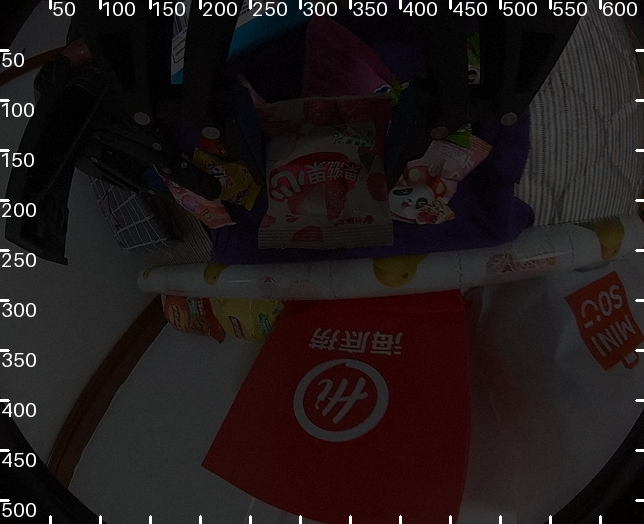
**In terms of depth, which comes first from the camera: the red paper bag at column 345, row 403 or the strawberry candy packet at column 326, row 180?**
The strawberry candy packet

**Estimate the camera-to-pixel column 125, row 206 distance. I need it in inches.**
About 13.0 inches

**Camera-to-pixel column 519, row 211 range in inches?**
About 7.0 inches

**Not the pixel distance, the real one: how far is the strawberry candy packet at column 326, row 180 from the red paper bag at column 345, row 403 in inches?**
About 7.0 inches

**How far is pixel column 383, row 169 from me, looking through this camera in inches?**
About 4.1 inches

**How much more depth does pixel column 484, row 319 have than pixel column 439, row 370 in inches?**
About 1.7 inches

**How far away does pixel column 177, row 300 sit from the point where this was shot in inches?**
About 17.7 inches

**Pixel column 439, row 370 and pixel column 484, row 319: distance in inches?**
About 3.5 inches

